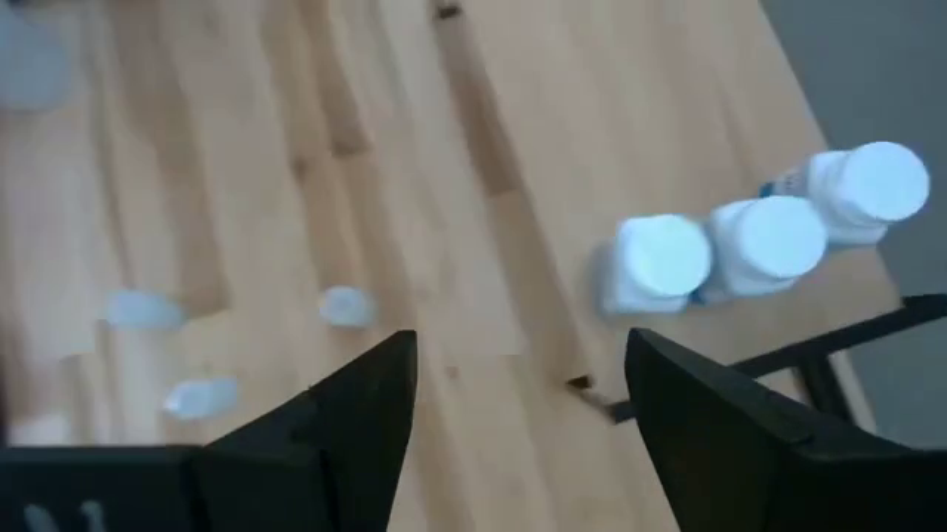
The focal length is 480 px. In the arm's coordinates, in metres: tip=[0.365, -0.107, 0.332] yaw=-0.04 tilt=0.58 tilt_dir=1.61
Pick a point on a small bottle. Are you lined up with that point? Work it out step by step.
Small bottle: pixel (656, 259)
Spot straight below the gripper: (508, 368)
Error right in the picture ≈ 0.066 m
Error up in the picture ≈ 0.047 m
Picture right, in the arm's axes = (cos(yaw), sin(yaw)) = (cos(-0.04), sin(-0.04)) = (0.999, -0.040)
Picture up, in the arm's axes = (-sin(yaw), cos(yaw)) = (0.040, 0.999)
Move = error right · picture right + error up · picture up = 0.066 · (0.999, -0.040) + 0.047 · (0.040, 0.999) = (0.068, 0.044) m
Goal = tip + move = (0.365, -0.107) + (0.068, 0.044) = (0.433, -0.063) m
Distance to move = √(0.068² + 0.044²) = 0.081 m
Lined up (within 0.02 m)? 0.081 ≥ 0.02, so no
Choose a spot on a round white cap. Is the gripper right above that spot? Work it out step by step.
Round white cap: pixel (882, 182)
Spot straight below the gripper: (508, 368)
Error right in the picture ≈ 0.175 m
Error up in the picture ≈ 0.084 m
Picture right, in the arm's axes = (cos(yaw), sin(yaw)) = (cos(-0.04), sin(-0.04)) = (0.999, -0.040)
Picture up, in the arm's axes = (-sin(yaw), cos(yaw)) = (0.040, 0.999)
Move = error right · picture right + error up · picture up = 0.175 · (0.999, -0.040) + 0.084 · (0.040, 0.999) = (0.178, 0.077) m
Goal = tip + move = (0.365, -0.107) + (0.178, 0.077) = (0.543, -0.030) m
Distance to move = √(0.178² + 0.077²) = 0.194 m
Lined up (within 0.02 m)? 0.194 ≥ 0.02, so no
